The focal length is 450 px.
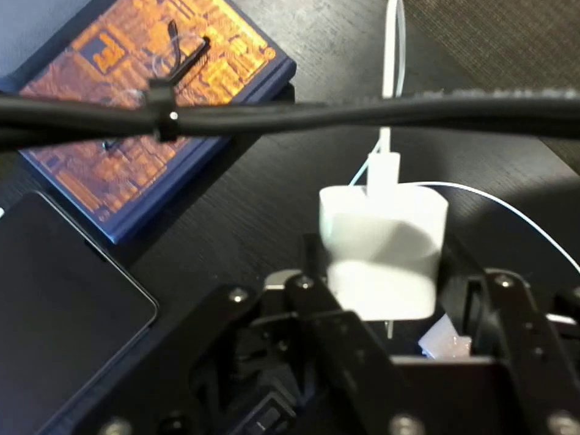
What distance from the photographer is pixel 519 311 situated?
0.106 m

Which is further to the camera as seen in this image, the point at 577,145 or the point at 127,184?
the point at 577,145

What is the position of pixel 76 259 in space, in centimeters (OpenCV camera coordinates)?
(-20.9, 4.2, 44.5)

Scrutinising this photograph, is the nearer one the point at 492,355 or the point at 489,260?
the point at 492,355

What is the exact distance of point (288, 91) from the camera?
467 mm

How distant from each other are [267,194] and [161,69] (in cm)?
15.4

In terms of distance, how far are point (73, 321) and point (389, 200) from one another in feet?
1.300

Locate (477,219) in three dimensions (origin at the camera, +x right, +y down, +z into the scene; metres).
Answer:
(0.199, 0.002, 0.470)

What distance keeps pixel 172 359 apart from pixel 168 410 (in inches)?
0.56

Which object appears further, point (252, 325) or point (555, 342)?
point (252, 325)

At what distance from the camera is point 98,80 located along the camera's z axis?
40.9 centimetres

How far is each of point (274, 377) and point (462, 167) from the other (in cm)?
29.4

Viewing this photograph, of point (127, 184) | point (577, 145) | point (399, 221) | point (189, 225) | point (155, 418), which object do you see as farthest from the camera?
point (577, 145)

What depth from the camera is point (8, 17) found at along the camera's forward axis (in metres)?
0.740

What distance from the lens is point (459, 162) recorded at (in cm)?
47.1

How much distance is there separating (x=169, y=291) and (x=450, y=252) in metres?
0.359

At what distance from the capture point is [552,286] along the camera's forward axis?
0.471 m

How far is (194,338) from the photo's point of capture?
101 millimetres

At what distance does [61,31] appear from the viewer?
2.441ft

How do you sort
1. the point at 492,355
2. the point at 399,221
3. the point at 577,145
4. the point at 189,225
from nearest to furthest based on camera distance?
the point at 492,355 < the point at 399,221 < the point at 189,225 < the point at 577,145

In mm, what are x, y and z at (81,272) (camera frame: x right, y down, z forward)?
(-205, 54, 445)

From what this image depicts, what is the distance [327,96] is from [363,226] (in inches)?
13.52

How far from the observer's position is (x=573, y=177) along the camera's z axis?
47.3cm
